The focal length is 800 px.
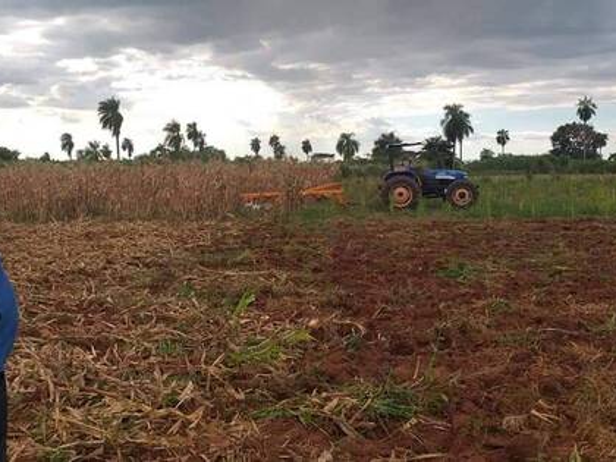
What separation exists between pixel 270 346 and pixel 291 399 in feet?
3.38

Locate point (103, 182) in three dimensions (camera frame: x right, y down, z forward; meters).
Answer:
(-4.44, -1.05, 17.24)

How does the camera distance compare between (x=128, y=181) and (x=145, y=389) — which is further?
(x=128, y=181)

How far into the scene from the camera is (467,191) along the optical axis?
1792 cm

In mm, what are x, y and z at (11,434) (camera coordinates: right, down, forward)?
(-1572, 1079, 4194)

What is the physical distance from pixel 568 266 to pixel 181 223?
850 centimetres

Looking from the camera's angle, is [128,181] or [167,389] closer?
[167,389]

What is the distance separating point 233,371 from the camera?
5236 mm

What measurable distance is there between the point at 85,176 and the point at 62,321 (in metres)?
11.1

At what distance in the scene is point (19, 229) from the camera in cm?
1434

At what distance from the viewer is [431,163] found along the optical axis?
68.2 ft

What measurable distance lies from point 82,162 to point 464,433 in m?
16.8

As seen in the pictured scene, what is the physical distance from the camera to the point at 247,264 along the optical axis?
9.91 meters

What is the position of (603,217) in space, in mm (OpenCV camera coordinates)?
(5821, -260, 15894)

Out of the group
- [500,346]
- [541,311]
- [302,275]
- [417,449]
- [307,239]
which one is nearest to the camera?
[417,449]

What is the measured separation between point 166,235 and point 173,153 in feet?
35.7

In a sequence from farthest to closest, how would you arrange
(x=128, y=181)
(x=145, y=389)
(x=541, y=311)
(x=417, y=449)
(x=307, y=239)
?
(x=128, y=181) > (x=307, y=239) > (x=541, y=311) > (x=145, y=389) > (x=417, y=449)

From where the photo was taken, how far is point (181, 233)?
44.7 feet

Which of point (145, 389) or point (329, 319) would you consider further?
point (329, 319)

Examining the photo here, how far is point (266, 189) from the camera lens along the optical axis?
63.1 ft

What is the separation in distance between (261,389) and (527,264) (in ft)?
17.8

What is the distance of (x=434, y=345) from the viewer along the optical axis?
587cm

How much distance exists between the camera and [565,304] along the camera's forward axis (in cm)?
722
